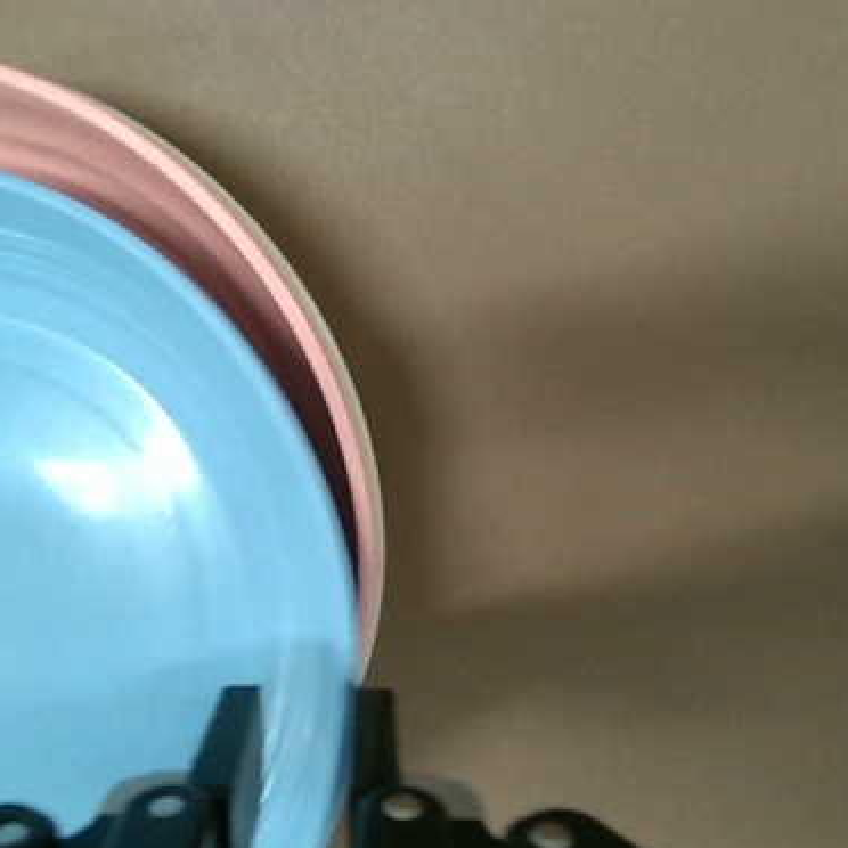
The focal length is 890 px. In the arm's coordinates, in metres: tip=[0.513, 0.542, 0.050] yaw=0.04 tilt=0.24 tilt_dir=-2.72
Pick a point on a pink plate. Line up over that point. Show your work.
Pink plate: at (215, 215)
Spot straight below the gripper: (310, 744)
Error right in the image ≈ -0.017 m
Error up in the image ≈ 0.097 m
Image right, in the arm's axes = (cos(yaw), sin(yaw)) = (cos(0.04), sin(0.04)) = (0.999, 0.040)
Image up, in the arm's axes = (-sin(yaw), cos(yaw)) = (-0.040, 0.999)
Move = error right × image right + error up × image up = -0.017 × (0.999, 0.040) + 0.097 × (-0.040, 0.999) = (-0.021, 0.096) m
New position = tip + move = (0.513, 0.542) + (-0.021, 0.096) = (0.492, 0.638) m
Length of the move = √((-0.021)² + 0.096²) = 0.098 m
Lined up before the move (within 0.02 m)? 0.098 ≥ 0.02, so no
